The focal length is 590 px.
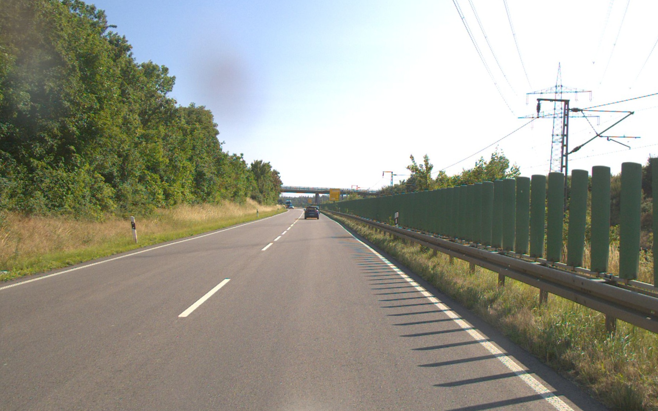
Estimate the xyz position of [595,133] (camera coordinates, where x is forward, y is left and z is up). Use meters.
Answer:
(30.12, -13.57, 3.49)

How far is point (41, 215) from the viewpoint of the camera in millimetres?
21450

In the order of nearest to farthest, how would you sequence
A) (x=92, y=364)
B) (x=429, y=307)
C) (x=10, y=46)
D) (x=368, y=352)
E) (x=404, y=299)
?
(x=92, y=364)
(x=368, y=352)
(x=429, y=307)
(x=404, y=299)
(x=10, y=46)

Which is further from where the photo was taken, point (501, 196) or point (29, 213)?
point (29, 213)

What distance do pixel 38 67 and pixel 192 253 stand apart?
7.86m

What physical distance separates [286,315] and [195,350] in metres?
2.18

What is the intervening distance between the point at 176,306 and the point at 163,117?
110 feet

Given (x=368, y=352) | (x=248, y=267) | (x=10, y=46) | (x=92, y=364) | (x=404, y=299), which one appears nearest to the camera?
(x=92, y=364)

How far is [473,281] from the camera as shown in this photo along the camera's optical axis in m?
11.2

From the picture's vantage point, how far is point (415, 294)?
10.3 metres

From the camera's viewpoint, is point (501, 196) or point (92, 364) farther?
point (501, 196)

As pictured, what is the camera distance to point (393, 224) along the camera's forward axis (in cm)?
2484

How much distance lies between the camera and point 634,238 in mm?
6313

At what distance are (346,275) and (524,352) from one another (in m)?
6.87

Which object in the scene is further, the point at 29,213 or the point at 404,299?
the point at 29,213

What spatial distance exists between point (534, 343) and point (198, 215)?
41.4 m

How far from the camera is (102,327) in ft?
24.3

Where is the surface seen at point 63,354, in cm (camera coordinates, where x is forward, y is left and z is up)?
(596, 265, -142)

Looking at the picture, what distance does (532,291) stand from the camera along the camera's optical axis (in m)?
9.20

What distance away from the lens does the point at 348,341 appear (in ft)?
22.0

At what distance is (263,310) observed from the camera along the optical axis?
334 inches

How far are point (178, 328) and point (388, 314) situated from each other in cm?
288

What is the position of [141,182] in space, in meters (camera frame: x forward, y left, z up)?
(36.90, 11.66, 1.35)
